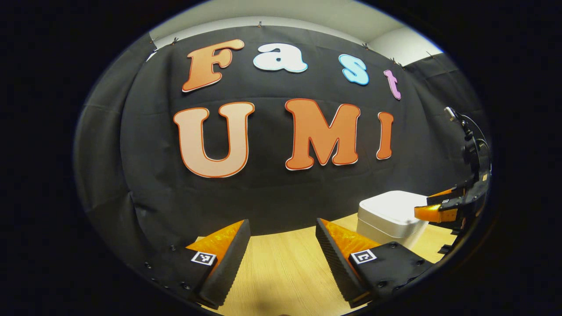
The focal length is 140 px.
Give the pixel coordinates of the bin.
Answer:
[388,215]

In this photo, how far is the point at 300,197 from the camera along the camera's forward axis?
0.52m

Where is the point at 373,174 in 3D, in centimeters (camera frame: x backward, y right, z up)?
(-57.5, 44.9, -7.2)

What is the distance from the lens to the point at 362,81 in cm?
48.6

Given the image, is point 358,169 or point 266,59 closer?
point 266,59

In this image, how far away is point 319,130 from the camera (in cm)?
48.7

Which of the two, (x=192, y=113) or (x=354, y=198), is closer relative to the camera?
(x=192, y=113)

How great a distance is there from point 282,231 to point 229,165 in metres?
0.37

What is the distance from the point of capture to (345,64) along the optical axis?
460 millimetres

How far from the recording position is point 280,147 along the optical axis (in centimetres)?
47.5

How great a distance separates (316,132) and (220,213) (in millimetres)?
494

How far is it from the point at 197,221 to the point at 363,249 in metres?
0.58

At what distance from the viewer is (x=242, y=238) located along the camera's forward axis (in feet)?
0.36

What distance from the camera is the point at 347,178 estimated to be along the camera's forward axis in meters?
0.55

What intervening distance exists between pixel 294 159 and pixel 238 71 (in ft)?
1.42

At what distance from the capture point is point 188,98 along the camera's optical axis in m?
0.39

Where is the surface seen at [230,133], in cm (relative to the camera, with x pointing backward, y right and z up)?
(-43.3, -16.5, 10.4)
